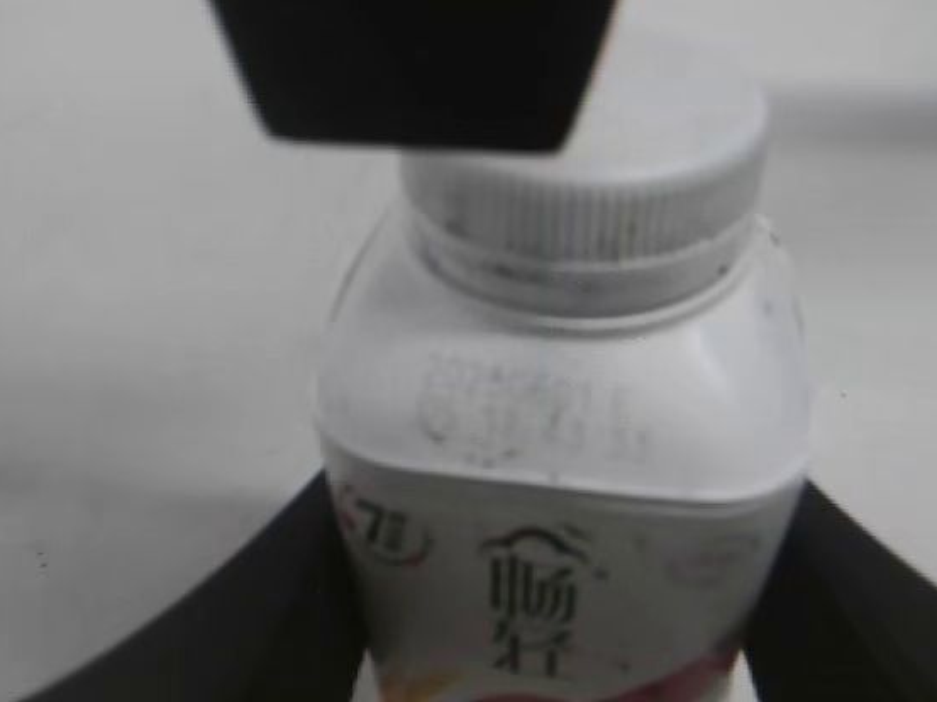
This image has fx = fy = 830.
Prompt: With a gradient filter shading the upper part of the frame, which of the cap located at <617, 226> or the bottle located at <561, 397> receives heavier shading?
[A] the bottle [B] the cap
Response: B

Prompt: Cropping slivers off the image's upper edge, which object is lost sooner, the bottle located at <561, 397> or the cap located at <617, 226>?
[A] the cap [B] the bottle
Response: A

